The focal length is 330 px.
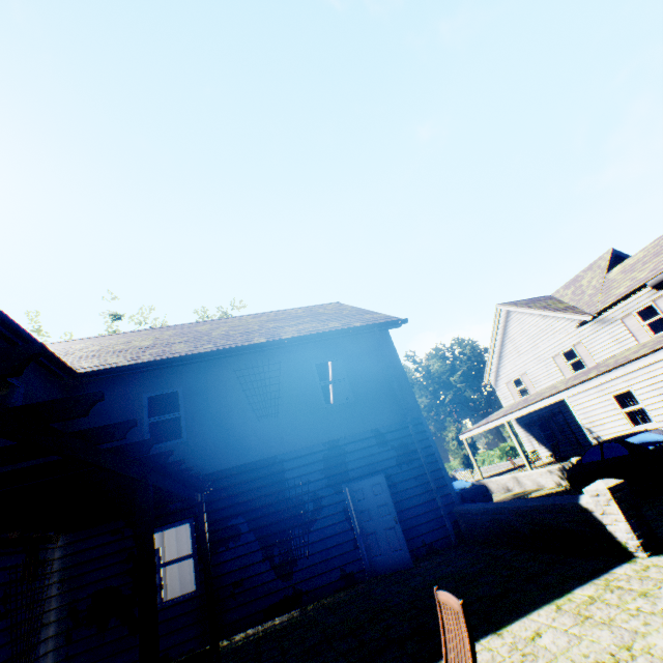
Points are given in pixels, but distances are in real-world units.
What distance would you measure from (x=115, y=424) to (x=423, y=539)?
347 inches

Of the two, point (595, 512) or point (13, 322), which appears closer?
point (595, 512)

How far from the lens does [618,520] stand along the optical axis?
513cm

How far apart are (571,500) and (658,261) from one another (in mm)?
17538

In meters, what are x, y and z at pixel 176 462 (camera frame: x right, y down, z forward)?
(-2.42, 2.05, 5.18)

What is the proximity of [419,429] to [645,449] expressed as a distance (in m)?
6.59

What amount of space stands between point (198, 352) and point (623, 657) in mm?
10083

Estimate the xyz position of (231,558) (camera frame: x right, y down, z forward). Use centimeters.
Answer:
(-242, 551, 803)

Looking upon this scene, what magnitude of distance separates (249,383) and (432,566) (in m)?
6.72

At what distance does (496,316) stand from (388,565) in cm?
2213

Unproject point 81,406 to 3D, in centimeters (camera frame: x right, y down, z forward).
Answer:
(-183, 55, 242)

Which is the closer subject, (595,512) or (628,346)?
(595,512)

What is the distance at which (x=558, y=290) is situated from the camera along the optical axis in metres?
26.2

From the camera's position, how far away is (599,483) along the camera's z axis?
214 inches

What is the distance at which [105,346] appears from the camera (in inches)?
499

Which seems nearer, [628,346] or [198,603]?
[198,603]

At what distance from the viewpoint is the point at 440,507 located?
9.40m

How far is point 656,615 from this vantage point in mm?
3512

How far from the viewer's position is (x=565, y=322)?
21172mm

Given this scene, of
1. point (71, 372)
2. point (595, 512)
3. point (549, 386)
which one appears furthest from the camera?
point (549, 386)

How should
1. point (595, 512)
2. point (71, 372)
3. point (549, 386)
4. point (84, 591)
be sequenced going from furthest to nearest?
point (549, 386) → point (71, 372) → point (84, 591) → point (595, 512)

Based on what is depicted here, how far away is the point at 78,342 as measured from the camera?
46.7 feet

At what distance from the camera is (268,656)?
5.66m
